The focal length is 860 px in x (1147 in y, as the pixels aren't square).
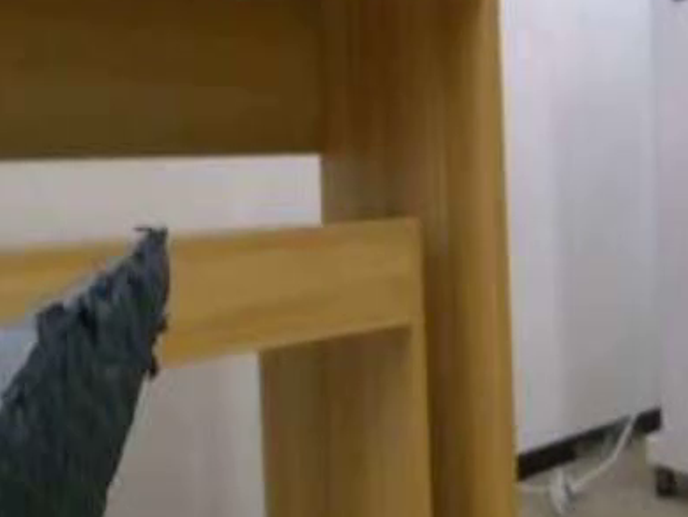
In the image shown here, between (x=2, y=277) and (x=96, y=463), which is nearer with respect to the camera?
(x=96, y=463)

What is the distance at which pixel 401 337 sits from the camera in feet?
3.149

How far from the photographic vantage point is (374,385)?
100.3cm

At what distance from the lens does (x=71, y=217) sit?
4.481ft

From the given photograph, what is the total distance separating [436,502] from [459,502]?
1.72 inches

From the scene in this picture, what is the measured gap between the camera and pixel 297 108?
4.085 ft

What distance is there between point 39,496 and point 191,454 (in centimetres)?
140.7

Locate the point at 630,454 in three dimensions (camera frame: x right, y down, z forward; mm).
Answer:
(677, 346, 1957)

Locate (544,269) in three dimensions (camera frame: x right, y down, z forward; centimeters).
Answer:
(46.9, 1.8, 196.5)

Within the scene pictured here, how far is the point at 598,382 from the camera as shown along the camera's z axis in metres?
2.074

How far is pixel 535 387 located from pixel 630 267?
1.317ft

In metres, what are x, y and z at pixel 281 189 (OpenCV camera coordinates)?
(-0.105, -0.092, 1.554)

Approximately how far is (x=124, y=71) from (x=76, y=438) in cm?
106.3

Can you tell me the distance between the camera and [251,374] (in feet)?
4.988

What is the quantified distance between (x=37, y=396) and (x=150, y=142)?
1076 millimetres

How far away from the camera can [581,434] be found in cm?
204.0

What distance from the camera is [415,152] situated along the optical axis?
1.059 m

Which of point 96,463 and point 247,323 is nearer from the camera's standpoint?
point 96,463

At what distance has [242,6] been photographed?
119.5 cm

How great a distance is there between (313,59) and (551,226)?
0.907 m
